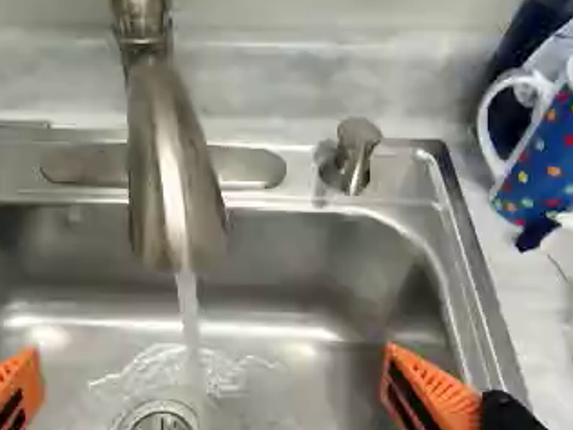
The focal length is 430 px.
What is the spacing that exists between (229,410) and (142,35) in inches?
15.98

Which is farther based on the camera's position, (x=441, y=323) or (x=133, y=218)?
(x=441, y=323)

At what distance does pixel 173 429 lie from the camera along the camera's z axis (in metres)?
0.47

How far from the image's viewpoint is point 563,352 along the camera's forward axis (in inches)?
14.98

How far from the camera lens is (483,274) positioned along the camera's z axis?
0.41 meters

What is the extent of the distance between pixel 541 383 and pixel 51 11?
0.54 metres

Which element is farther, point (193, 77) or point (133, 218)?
point (193, 77)

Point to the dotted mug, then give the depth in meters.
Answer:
[572, 147], 0.376 meters

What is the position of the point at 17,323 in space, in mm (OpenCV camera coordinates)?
(-341, 137, 484)

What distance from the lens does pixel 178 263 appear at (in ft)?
0.65

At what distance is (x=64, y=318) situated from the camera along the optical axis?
49.9 cm

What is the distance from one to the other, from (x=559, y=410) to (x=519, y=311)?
82mm

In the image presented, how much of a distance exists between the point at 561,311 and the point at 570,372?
0.05 metres

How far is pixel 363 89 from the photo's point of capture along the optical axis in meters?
0.48

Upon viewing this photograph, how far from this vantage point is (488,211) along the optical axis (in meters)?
0.46

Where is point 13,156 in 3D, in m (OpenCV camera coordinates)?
(-0.289, -0.063, 0.419)

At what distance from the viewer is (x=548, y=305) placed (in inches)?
15.91
